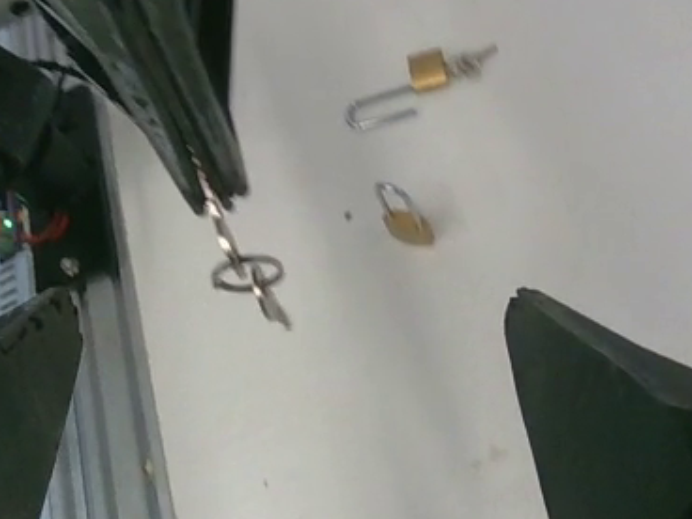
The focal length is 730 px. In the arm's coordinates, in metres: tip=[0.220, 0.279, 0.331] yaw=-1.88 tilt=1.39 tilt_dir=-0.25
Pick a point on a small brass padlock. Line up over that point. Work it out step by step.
Small brass padlock: pixel (405, 220)
Where the gripper would land: (474, 501)
Error right in the picture ≈ -0.024 m
Error up in the picture ≈ 0.172 m
Picture right, in the arm's axes = (cos(yaw), sin(yaw)) = (cos(-1.88), sin(-1.88)) = (-0.304, -0.953)
Picture up, in the arm's axes = (-sin(yaw), cos(yaw)) = (0.953, -0.304)
Move = error right · picture right + error up · picture up = -0.024 · (-0.304, -0.953) + 0.172 · (0.953, -0.304) = (0.171, -0.029) m
New position = tip + move = (0.220, 0.279) + (0.171, -0.029) = (0.391, 0.250) m
Length of the move = √(0.171² + (-0.029)²) = 0.173 m
Lined up before moving (within 0.02 m)? 0.173 ≥ 0.02, so no
